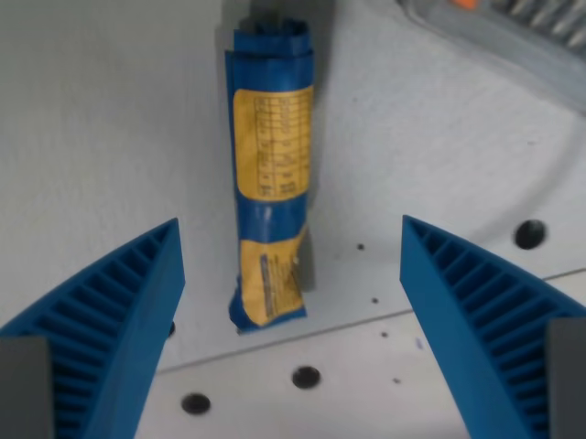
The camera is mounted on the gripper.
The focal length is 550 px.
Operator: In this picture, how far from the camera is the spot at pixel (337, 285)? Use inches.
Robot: 12 in
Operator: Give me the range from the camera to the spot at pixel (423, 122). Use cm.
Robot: 27 cm
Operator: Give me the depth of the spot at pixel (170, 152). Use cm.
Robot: 27 cm
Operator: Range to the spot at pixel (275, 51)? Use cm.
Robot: 22 cm
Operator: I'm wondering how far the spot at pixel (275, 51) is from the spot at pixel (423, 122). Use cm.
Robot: 9 cm
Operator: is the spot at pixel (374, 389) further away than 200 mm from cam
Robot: Yep
